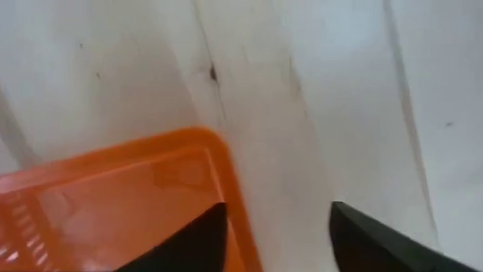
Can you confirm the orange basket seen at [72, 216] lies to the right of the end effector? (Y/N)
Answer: N
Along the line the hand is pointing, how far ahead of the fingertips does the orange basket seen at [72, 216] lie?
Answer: 1.7 cm
